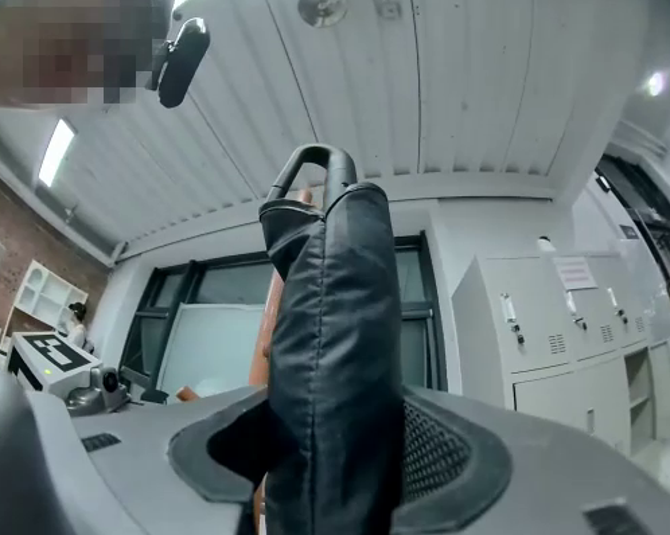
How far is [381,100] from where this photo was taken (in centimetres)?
112.0

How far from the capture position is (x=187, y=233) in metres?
2.077

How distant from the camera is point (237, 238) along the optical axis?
195.6cm

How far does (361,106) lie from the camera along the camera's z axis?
3.851 feet

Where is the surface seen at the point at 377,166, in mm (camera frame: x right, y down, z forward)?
(339, -827, 1553)

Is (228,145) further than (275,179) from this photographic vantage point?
No

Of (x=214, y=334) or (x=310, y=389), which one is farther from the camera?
(x=214, y=334)

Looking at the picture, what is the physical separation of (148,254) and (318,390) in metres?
3.479

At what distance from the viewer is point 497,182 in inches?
53.59

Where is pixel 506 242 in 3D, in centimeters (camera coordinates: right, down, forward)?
(119.2, -19.5, 116.8)

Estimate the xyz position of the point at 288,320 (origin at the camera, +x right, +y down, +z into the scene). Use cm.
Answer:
(-2.2, 2.5, 9.3)

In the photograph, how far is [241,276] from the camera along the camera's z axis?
212.2 cm

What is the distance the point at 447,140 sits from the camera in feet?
4.206

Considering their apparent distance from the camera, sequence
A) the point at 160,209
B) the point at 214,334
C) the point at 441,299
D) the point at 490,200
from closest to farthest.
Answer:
1. the point at 441,299
2. the point at 490,200
3. the point at 214,334
4. the point at 160,209

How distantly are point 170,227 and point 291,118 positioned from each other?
2.123 metres

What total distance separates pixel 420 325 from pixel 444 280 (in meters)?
0.417

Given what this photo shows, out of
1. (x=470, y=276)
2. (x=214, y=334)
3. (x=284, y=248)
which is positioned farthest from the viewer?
(x=214, y=334)

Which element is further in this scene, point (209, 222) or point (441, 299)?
point (209, 222)

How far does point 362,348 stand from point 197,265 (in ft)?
9.475

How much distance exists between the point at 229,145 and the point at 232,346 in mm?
1680

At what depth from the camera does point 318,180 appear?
170.2cm

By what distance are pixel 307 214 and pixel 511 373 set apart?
2.432 ft

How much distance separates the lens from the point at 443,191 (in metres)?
1.457
